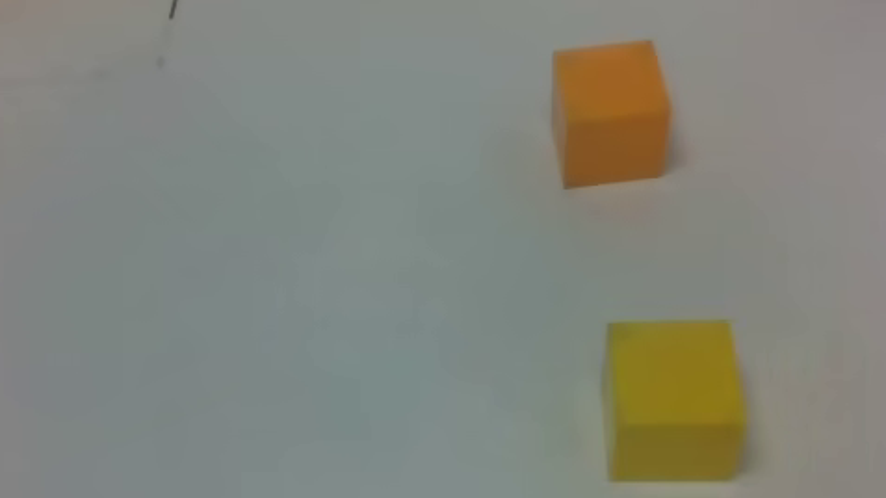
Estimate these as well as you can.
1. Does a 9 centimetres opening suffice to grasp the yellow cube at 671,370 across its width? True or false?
true
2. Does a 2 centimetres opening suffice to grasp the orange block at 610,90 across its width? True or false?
false
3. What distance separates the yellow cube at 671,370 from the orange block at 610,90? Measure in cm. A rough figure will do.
13 centimetres
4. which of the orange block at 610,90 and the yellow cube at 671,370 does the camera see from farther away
the orange block
